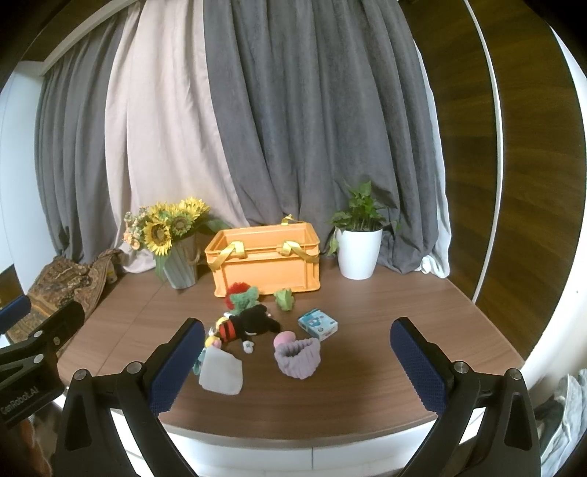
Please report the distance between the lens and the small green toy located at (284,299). The camera is 51.3 cm from the small green toy located at (284,299).
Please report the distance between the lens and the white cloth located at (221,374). The camera is 33.4 cm from the white cloth located at (221,374).
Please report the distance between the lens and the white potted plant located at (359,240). The camera is 58.7 cm from the white potted plant located at (359,240).
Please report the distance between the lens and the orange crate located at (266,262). The camera is 56.2 cm from the orange crate located at (266,262).
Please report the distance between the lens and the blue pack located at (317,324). The camera is 44.7 cm from the blue pack located at (317,324).
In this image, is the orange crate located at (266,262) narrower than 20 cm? No.
